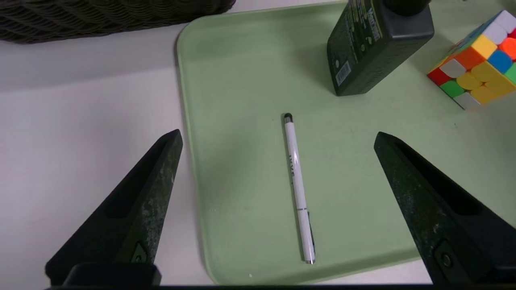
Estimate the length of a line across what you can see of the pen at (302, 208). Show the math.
True size ≈ 14.0 cm
Endpoints: (287, 113), (311, 264)
Size in the image = √((311 − 287)² + (264 − 113)²) = 153 px
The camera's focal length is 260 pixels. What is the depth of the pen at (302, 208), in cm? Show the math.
Distance from the camera = focal length × true size ÷ size in the image = 260 × 14.0 ÷ 153 = 23.8 cm
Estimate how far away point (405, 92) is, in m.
0.274
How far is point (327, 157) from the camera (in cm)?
25.4
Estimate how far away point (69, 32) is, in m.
0.250
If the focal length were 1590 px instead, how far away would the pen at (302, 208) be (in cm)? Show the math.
Distance from the camera = focal length × true size ÷ size in the image = 1590 × 14.0 ÷ 153 = 145.5 cm
